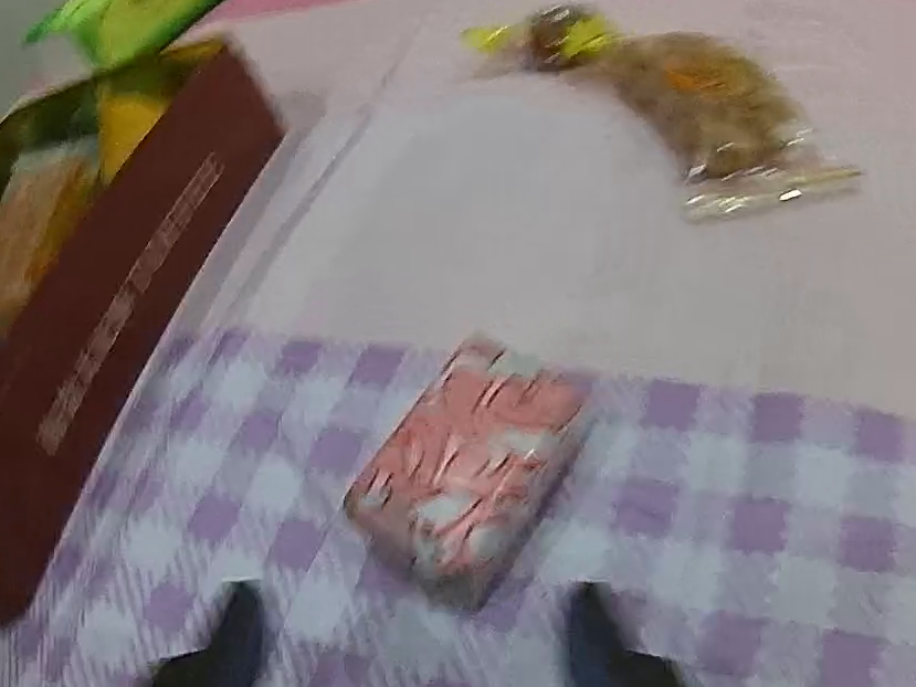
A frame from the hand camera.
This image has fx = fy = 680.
Question: narrower than 1.6 cm, the pink heart-patterned packet?
(A) No (B) Yes
Answer: (A)

Question: Please, the length of the pink heart-patterned packet?
(A) 3 cm (B) 5 cm (C) 9 cm (D) 1 cm
Answer: (B)

